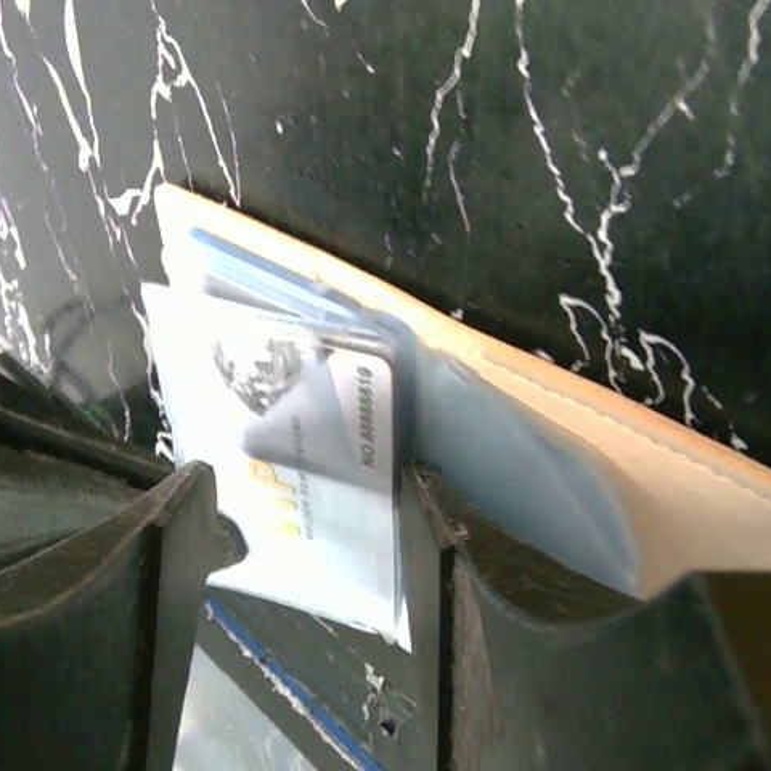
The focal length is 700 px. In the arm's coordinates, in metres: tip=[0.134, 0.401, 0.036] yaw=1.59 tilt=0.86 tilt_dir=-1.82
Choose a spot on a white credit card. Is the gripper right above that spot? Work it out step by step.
White credit card: pixel (301, 466)
Spot straight below the gripper: (318, 465)
Error right in the picture ≈ -0.004 m
Error up in the picture ≈ -0.003 m
Picture right, in the arm's axes = (cos(yaw), sin(yaw)) = (cos(1.59), sin(1.59)) = (-0.019, 1.000)
Picture up, in the arm's axes = (-sin(yaw), cos(yaw)) = (-1.000, -0.019)
Move = error right × picture right + error up × picture up = -0.004 × (-0.019, 1.000) + (-0.003) × (-1.000, -0.019) = (0.003, -0.004) m
Target = tip + move = (0.134, 0.401) + (0.003, -0.004) = (0.137, 0.397) m
Length of the move = √(0.003² + (-0.004)²) = 0.005 m
Lined up (within 0.02 m)? 0.005 < 0.02, so yes
